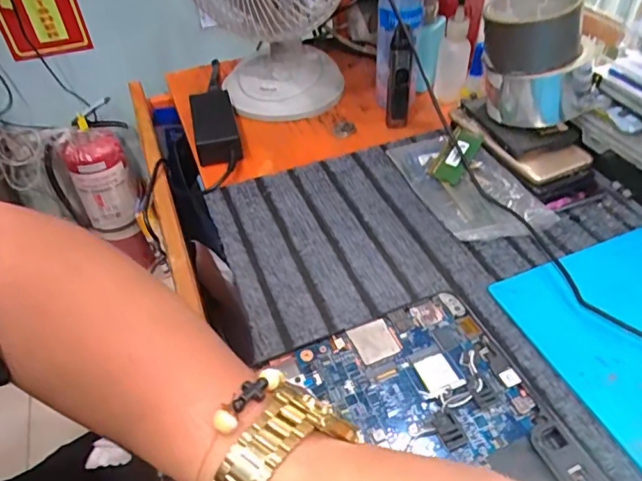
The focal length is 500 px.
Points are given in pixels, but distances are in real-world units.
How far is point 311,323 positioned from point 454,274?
4.90 inches

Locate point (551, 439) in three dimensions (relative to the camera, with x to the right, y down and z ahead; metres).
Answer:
(0.135, 0.116, 0.293)

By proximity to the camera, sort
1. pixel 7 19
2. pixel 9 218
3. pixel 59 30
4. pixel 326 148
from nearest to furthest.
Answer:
pixel 9 218 < pixel 326 148 < pixel 7 19 < pixel 59 30

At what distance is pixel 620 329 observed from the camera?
36.6 centimetres

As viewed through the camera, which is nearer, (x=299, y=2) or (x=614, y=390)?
(x=614, y=390)

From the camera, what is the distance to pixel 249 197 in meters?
0.49

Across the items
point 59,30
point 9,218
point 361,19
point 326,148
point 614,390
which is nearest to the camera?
point 9,218

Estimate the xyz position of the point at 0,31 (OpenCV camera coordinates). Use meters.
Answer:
(-0.897, -0.587, 1.403)

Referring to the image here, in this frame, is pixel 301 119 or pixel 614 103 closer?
pixel 614 103

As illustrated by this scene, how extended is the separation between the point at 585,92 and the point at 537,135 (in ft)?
0.20

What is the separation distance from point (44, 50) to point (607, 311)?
1.65m

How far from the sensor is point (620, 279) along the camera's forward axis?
1.299ft

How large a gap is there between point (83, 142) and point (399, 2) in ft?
3.68

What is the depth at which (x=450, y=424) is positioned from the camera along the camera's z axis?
302 mm

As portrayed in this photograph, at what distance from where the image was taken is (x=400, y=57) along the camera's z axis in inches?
21.10

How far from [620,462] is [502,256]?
17.5 cm

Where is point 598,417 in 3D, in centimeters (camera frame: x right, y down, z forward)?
(17.9, 11.5, 32.3)

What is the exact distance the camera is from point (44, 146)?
144.5 centimetres

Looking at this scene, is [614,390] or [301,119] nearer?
[614,390]

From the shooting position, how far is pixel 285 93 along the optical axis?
618mm

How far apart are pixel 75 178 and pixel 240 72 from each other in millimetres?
903

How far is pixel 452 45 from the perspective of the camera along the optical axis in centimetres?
56.8

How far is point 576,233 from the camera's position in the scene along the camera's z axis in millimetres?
442
